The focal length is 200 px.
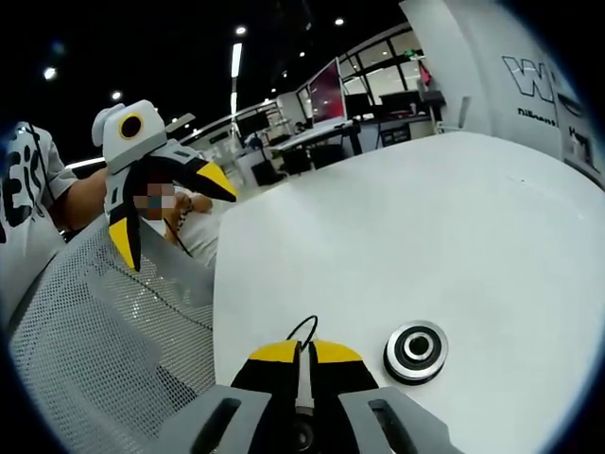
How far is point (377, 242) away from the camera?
0.721 feet

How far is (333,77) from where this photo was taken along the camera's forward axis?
0.49m

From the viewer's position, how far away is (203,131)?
3820 millimetres

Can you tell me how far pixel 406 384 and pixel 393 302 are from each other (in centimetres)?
7.3

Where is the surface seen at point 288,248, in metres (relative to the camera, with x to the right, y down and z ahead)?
(-0.021, 0.010, 0.268)

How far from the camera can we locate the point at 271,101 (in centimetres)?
400.0

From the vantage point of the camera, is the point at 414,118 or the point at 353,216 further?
the point at 414,118

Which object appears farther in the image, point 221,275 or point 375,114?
point 375,114

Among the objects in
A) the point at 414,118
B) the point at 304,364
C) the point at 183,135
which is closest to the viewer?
the point at 304,364

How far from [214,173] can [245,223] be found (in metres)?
0.25

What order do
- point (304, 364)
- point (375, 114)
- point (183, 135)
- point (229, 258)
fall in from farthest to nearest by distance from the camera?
point (183, 135) > point (375, 114) > point (229, 258) > point (304, 364)

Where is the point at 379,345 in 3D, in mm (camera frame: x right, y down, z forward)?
(55, 77, 124)

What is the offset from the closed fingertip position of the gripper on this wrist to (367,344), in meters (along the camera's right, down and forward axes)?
(0.042, 0.015, 0.003)

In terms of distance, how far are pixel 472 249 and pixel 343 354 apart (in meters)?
0.18

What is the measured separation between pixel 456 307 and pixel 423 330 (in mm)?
49

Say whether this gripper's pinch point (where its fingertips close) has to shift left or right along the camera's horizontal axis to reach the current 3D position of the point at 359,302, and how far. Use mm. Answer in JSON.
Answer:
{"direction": "right", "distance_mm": 44}

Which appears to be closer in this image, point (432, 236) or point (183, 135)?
point (432, 236)

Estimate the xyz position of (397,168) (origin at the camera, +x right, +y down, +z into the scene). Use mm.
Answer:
(215, -166, 403)

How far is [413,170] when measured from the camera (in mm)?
371

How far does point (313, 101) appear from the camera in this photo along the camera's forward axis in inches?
28.40

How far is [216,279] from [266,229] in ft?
0.41

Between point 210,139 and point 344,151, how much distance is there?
141.69 inches

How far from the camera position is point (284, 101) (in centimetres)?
402.5

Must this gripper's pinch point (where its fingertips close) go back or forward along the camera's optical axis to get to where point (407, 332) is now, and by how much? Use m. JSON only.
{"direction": "back", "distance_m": 0.019}

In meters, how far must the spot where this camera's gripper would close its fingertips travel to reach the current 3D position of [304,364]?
0.03

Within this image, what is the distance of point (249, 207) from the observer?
48.0cm

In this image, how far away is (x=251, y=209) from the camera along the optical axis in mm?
458
